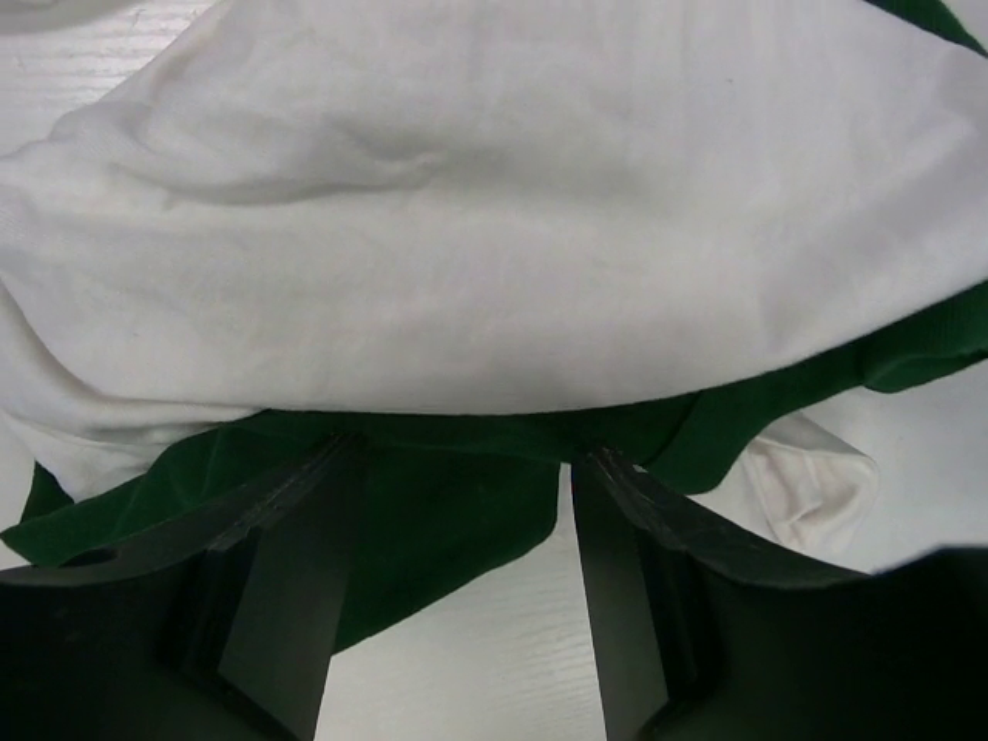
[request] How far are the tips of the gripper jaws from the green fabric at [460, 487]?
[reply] Roughly 0.034 m.
